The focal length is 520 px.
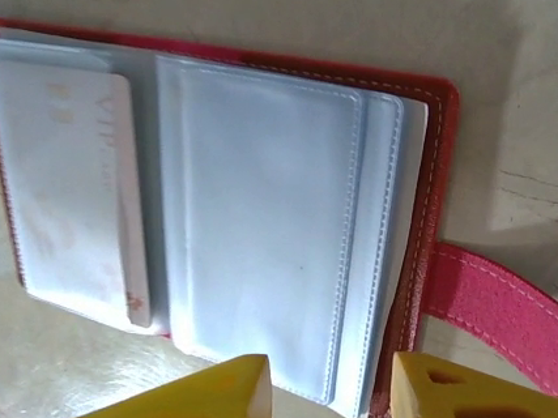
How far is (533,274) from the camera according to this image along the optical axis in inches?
4.82

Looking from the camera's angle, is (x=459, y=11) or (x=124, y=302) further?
(x=124, y=302)

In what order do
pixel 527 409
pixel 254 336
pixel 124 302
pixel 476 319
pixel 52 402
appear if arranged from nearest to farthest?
pixel 527 409
pixel 476 319
pixel 254 336
pixel 124 302
pixel 52 402

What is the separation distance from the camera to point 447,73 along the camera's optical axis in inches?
4.55

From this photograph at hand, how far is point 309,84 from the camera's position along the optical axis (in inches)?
4.88

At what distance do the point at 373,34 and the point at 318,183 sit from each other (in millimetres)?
39

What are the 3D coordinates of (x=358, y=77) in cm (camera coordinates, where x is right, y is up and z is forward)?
(2.0, 3.3, 12.6)

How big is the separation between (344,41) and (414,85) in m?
0.021

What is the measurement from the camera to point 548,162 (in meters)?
0.112

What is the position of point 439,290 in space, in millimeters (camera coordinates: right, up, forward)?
(43, -22, 135)

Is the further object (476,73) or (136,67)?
(136,67)

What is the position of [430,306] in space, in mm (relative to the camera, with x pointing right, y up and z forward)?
(41, -26, 138)

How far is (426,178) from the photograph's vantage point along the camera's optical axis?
0.123 metres

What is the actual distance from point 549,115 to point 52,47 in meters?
0.137

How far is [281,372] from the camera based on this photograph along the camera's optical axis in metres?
0.159

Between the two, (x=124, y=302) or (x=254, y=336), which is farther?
(x=124, y=302)

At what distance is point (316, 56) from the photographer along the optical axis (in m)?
0.129

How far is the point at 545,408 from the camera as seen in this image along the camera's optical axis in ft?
0.221

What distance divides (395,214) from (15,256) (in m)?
0.166

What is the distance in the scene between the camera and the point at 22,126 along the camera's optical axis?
0.171 metres

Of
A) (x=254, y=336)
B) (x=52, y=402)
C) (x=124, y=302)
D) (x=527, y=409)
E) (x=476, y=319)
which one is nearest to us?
(x=527, y=409)

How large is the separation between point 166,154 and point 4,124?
63mm

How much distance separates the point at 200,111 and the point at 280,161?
0.026 meters
